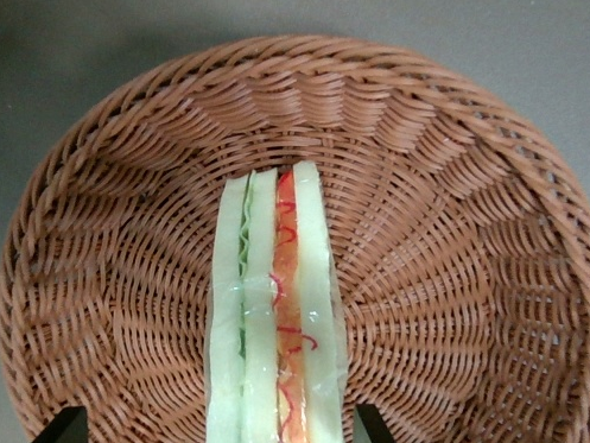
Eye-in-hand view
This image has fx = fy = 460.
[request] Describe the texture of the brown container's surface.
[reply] Woven, wicker-like strands
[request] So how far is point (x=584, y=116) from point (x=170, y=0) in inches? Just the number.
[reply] 8.7
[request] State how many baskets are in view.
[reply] There is one basket.
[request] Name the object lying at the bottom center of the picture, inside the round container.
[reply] It is a sandwich, apparently a toy or wrapped one, with green and red-orange fillings.
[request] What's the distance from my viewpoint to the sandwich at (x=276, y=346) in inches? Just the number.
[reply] 6.8
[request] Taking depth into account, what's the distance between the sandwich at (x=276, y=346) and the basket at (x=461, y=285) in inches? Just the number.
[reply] 4.7
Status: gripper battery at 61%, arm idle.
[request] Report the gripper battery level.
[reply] 61%
